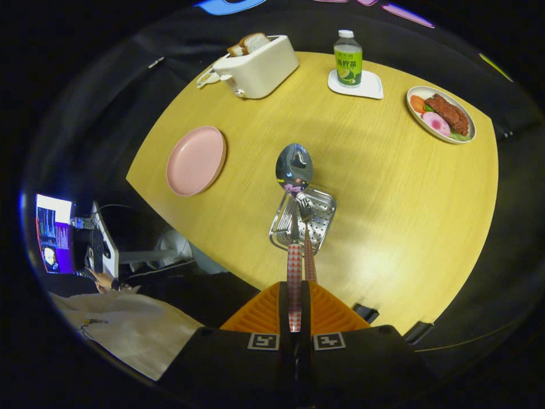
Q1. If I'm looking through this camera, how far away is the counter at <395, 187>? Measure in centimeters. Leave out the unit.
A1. 28.8

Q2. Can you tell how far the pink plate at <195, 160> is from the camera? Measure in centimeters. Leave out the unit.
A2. 45.8

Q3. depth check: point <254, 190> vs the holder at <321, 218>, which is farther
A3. point <254, 190>

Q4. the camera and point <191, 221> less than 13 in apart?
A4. No.

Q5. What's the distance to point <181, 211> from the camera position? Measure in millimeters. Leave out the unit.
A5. 452

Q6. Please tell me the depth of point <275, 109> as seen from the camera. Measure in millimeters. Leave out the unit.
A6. 407

